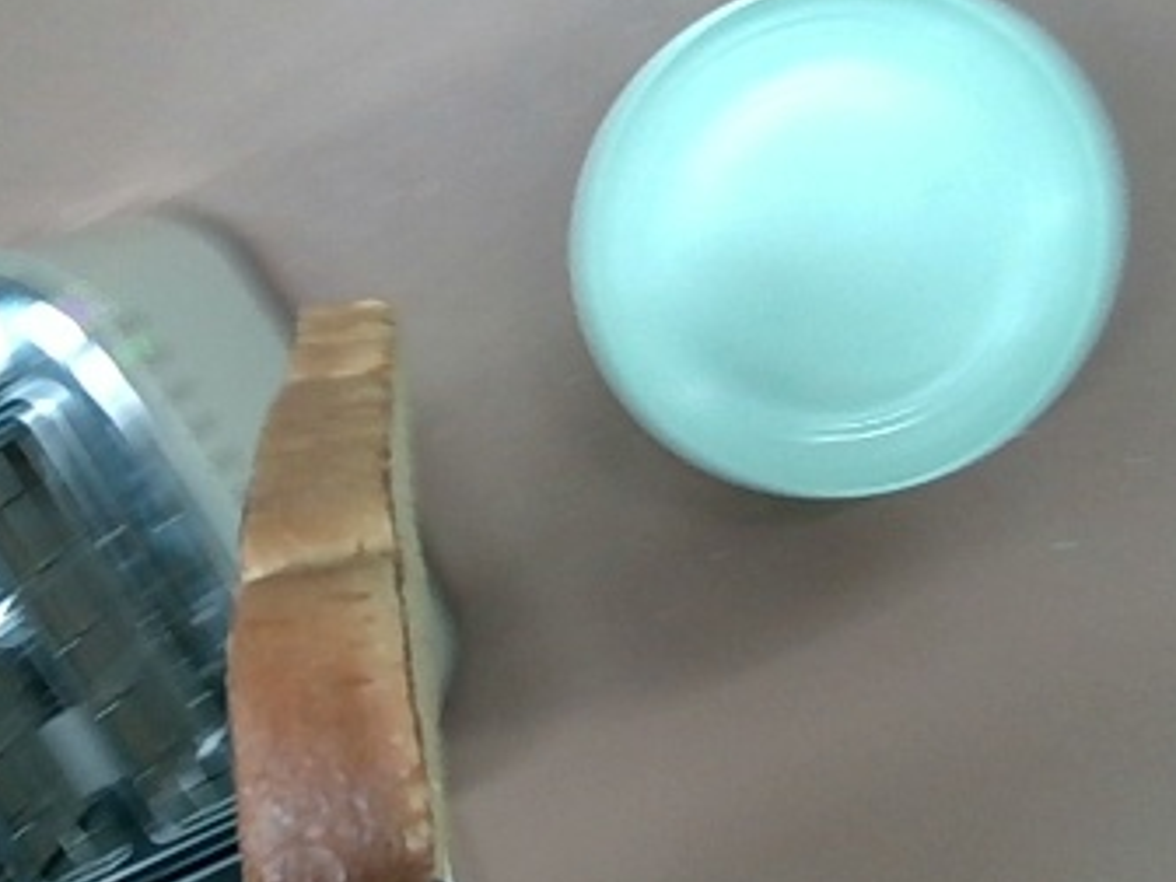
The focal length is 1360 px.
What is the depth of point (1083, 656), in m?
0.56
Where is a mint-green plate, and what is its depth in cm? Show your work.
Location: (848, 218)
Opposite edges: (572, 234), (1121, 234)
Size in pixels = 1121 - 572 = 549 px
Real size ~ 20.3 cm
Depth = focal length * real size / size in pixels = 1360 * 20.3 / 549 = 50.3 cm
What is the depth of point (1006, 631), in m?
0.56
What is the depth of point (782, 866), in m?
0.61
